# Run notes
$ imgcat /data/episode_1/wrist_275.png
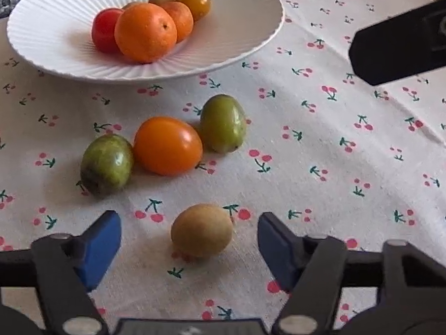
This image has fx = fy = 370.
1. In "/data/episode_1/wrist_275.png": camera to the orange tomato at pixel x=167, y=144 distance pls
18.9 cm from the camera.
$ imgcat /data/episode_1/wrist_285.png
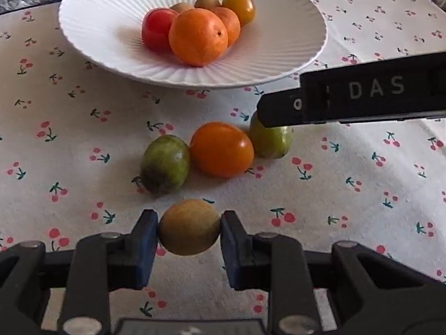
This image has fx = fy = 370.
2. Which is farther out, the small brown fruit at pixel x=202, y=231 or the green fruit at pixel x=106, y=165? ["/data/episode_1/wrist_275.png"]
The green fruit is deeper.
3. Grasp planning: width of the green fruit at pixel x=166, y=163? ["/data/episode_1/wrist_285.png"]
It measures about 2.7 cm.
